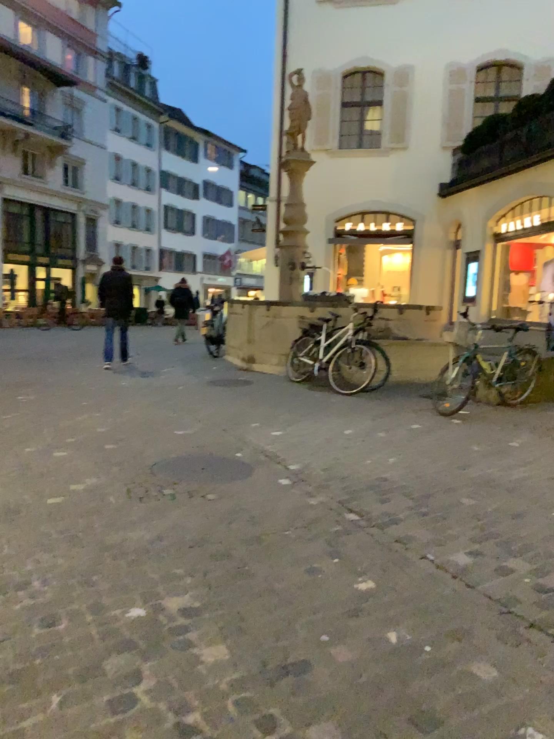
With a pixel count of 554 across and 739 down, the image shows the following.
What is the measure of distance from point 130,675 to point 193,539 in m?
1.14

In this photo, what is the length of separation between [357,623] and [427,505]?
5.07ft

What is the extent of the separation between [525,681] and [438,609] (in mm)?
499

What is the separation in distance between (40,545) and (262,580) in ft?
3.69

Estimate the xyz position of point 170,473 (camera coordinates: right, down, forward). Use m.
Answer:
(-0.74, 0.79, 4.29)

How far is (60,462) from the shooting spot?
14.4 feet

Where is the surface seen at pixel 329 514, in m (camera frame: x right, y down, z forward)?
(0.32, 0.91, 3.65)

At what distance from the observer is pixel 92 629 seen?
90.1 inches

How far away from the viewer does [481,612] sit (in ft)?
8.40

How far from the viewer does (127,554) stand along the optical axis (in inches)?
116

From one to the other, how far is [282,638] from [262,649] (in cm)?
11

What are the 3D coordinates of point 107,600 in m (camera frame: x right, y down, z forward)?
(-0.69, 0.98, 2.50)

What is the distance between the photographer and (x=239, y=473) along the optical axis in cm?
438

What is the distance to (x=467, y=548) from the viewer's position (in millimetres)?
3203

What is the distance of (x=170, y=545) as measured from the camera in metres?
3.07

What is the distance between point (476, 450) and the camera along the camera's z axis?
16.3ft

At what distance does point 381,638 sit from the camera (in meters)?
2.33
